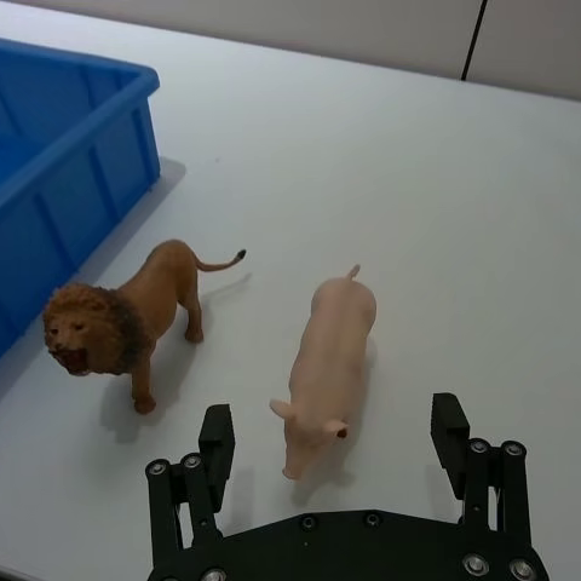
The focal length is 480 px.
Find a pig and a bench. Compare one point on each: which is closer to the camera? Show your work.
Pig: at (332, 356), depth ≈ 19.7 cm
Bench: at (539, 242), depth ≈ 32.0 cm
Compare the depths: 19.7 < 32.0
Closer: pig
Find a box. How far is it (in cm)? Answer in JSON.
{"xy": [68, 182], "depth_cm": 24.7}
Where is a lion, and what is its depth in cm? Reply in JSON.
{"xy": [133, 315], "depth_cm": 18.6}
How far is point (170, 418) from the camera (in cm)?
22.0
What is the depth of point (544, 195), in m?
0.356
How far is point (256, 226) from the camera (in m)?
0.314
